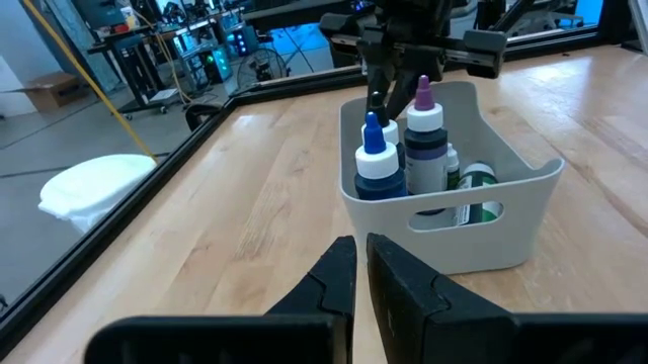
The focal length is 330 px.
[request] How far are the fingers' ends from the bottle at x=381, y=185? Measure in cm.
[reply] approximately 11.1 centimeters
